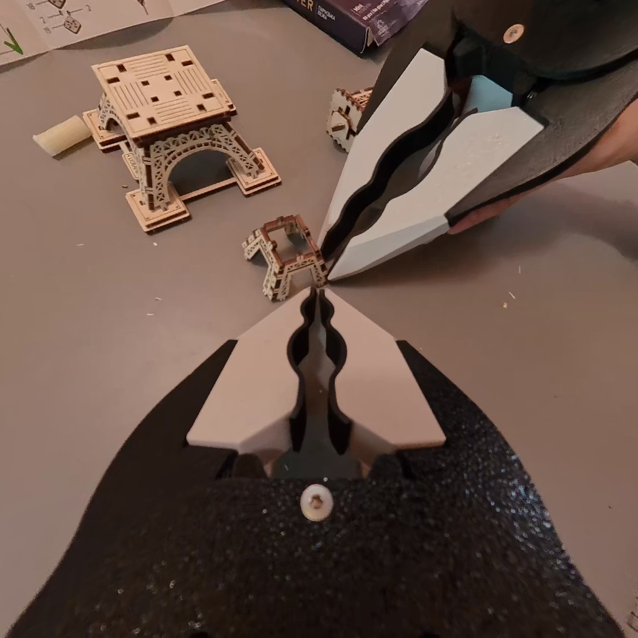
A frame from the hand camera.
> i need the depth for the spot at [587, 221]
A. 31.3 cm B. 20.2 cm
B.
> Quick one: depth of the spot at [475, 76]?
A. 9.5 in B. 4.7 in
B.
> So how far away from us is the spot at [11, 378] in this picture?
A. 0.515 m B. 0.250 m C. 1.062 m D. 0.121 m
D.
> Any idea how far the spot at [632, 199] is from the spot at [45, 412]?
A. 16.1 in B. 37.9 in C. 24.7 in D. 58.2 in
A.
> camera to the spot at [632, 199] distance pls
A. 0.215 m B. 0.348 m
A.
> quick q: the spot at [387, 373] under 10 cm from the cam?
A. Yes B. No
A.
